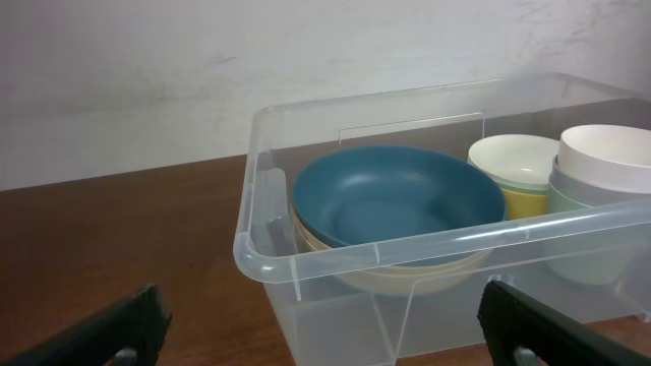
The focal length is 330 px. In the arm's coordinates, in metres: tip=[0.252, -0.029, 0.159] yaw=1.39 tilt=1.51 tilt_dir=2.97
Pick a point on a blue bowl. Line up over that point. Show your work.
Blue bowl: pixel (376, 193)
Going straight down, the gripper lands: below the image
Offset right in the image ~ 0.050 m
Offset up in the image ~ 0.273 m
Image right, in the arm's axes = (cos(yaw), sin(yaw)) = (cos(1.39), sin(1.39)) = (0.180, 0.984)
Image up, in the arm's axes = (-sin(yaw), cos(yaw)) = (-0.984, 0.180)
Move = offset right * image right + offset up * image up = 0.050 * (0.180, 0.984) + 0.273 * (-0.984, 0.180) = (-0.260, 0.098) m
Target = tip + move = (0.252, -0.029) + (-0.260, 0.098) = (-0.008, 0.069) m
Length of the move = sqrt((-0.260)**2 + 0.098**2) = 0.278 m
Lined up before moving (within 0.02 m)? 0.278 >= 0.02, so no
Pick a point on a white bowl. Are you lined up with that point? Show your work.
White bowl: pixel (604, 151)
Going straight down, the gripper lands: below the image
Offset right in the image ~ 0.211 m
Offset up in the image ~ 0.165 m
Image right, in the arm's axes = (cos(yaw), sin(yaw)) = (cos(1.39), sin(1.39)) = (0.180, 0.984)
Image up, in the arm's axes = (-sin(yaw), cos(yaw)) = (-0.984, 0.180)
Move = offset right * image right + offset up * image up = 0.211 * (0.180, 0.984) + 0.165 * (-0.984, 0.180) = (-0.124, 0.237) m
Target = tip + move = (0.252, -0.029) + (-0.124, 0.237) = (0.128, 0.208) m
Length of the move = sqrt((-0.124)**2 + 0.237**2) = 0.267 m
Lined up (within 0.02 m)? 0.267 >= 0.02, so no
